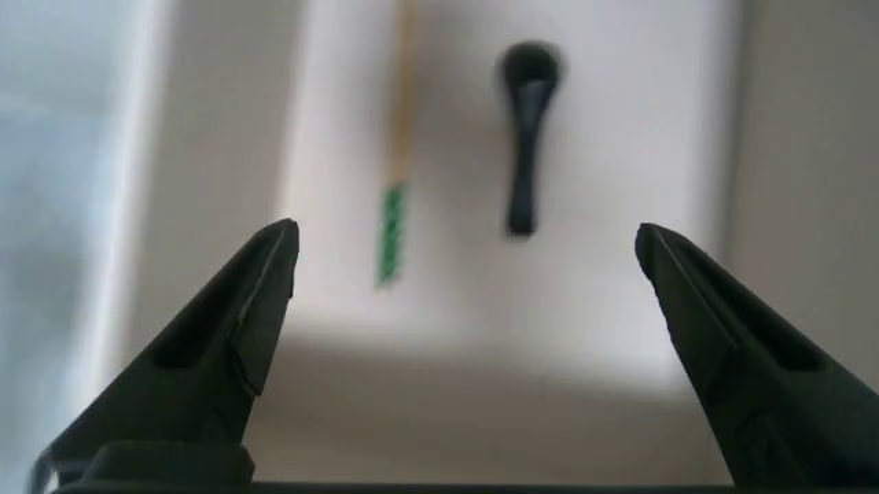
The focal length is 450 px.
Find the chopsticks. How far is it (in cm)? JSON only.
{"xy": [397, 137], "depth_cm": 33.8}
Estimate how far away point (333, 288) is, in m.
0.336
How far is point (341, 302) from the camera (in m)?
0.336
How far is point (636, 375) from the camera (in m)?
0.301
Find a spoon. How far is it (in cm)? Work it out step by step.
Position in the image: (526, 137)
Opposite edges: (530, 41), (530, 233)
Apparent size = 233 − 41 = 192 px
True size ≈ 13.6 cm
Distance = focal length × true size ÷ apparent size = 450 × 13.6 ÷ 192 = 31.9 cm
